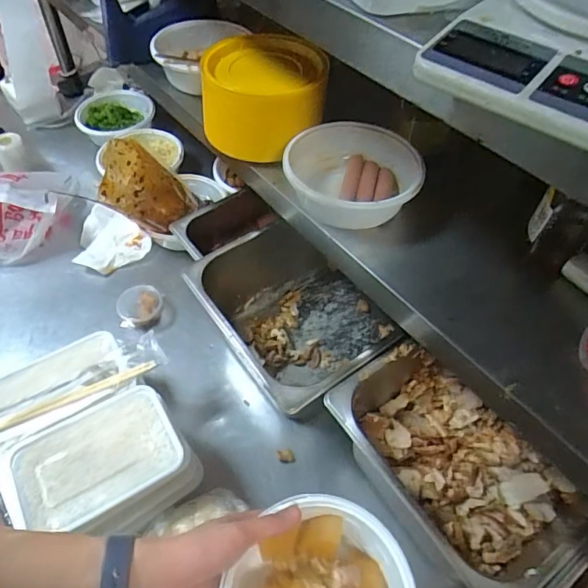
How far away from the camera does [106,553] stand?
1.202 feet

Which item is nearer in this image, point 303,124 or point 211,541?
point 211,541

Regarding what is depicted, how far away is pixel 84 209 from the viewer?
1.004 metres

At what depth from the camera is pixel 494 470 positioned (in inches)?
23.37

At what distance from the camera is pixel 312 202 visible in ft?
1.853

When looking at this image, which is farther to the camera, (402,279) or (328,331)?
(328,331)

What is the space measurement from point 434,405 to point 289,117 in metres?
0.428

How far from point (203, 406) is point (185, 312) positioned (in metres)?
0.165

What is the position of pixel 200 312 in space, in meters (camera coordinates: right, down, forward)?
(-0.154, 0.030, 0.779)

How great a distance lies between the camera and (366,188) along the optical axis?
65.5 cm

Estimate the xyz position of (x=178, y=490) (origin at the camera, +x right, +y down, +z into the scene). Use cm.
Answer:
(-13.3, 22.5, 54.3)

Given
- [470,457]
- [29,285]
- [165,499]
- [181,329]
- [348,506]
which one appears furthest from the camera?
[29,285]

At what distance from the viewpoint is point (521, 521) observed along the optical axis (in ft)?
1.778

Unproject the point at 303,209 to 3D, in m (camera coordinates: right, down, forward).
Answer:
(0.012, -0.107, 0.595)

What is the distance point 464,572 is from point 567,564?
0.314 feet

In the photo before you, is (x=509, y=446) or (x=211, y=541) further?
(x=509, y=446)

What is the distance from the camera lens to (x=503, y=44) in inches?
11.47

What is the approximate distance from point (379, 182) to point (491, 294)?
8.41 inches

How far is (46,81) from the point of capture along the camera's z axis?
42.17 inches

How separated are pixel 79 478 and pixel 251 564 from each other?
20.3 centimetres

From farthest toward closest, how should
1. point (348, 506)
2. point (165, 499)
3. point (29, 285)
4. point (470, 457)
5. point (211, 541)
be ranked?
point (29, 285)
point (470, 457)
point (165, 499)
point (348, 506)
point (211, 541)

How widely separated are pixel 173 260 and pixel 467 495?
0.616 metres

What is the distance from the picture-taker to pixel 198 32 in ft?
2.655
